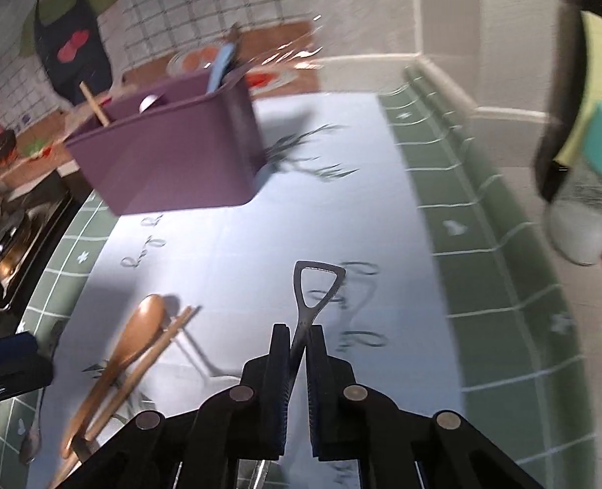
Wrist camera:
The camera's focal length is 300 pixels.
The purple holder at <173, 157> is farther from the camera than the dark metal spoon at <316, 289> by 3.3 centimetres.
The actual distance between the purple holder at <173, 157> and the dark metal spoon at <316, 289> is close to 15.5 centimetres.
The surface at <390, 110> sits 34.8 centimetres from the camera.
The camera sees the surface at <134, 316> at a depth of 18.9 centimetres.
